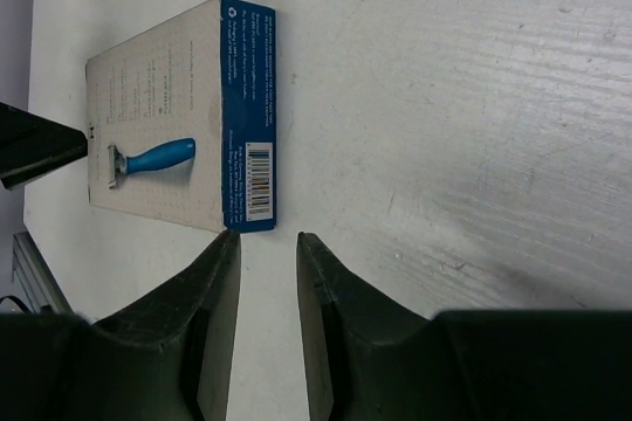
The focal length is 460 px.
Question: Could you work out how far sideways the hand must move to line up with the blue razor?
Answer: 5.4 centimetres left.

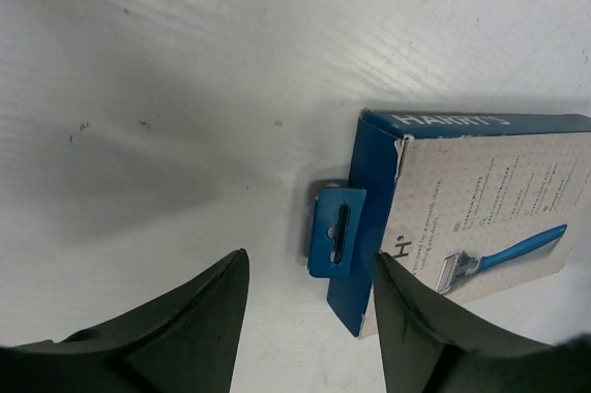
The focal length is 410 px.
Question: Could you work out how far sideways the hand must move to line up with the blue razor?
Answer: 8.0 centimetres right.

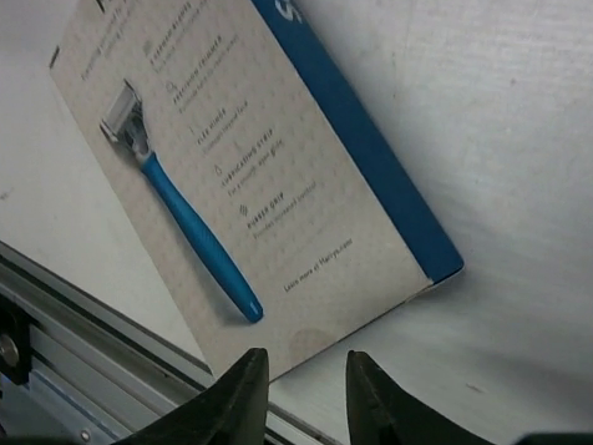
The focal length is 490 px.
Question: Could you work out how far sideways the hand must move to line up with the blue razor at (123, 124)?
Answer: 7.7 centimetres left.

